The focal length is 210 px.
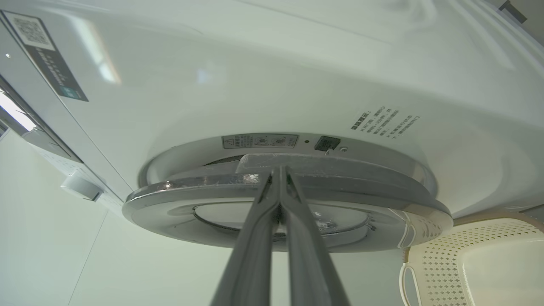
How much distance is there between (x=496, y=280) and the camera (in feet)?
1.194

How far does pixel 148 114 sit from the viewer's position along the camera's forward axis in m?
0.154

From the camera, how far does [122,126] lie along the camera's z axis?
171 mm

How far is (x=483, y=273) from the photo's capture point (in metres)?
0.374
